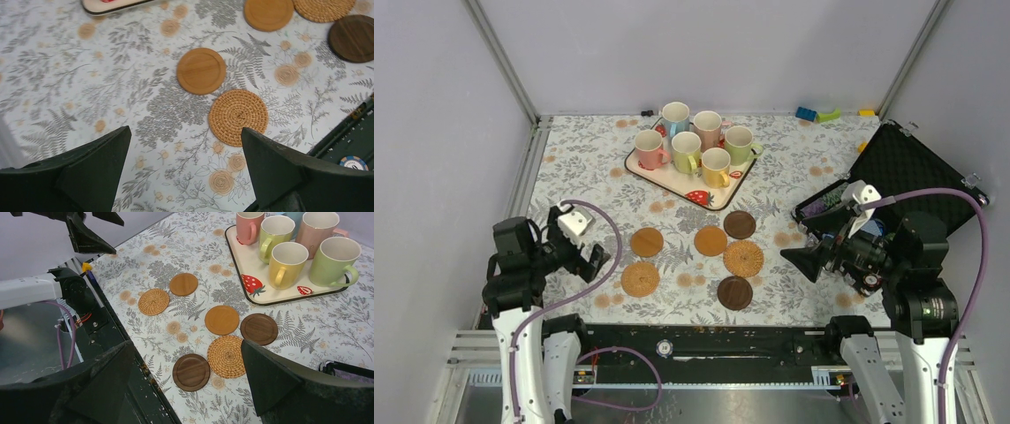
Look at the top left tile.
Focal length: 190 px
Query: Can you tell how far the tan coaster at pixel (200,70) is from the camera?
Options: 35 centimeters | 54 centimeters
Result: 35 centimeters
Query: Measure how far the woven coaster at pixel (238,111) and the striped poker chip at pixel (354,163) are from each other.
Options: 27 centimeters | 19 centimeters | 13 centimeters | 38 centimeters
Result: 19 centimeters
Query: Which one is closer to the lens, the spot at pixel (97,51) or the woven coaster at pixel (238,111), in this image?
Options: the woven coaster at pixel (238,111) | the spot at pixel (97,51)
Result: the woven coaster at pixel (238,111)
